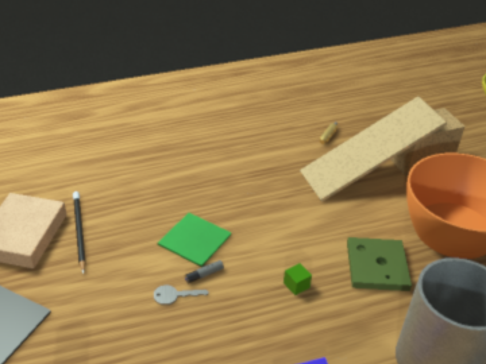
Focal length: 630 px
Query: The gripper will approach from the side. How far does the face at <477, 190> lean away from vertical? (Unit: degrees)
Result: 21
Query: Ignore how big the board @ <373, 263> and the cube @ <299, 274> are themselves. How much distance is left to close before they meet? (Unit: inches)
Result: 2
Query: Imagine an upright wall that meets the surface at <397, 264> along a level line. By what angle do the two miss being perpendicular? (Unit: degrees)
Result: 0
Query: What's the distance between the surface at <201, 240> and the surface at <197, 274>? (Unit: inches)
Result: 2
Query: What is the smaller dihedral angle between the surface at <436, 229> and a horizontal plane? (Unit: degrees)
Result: 77
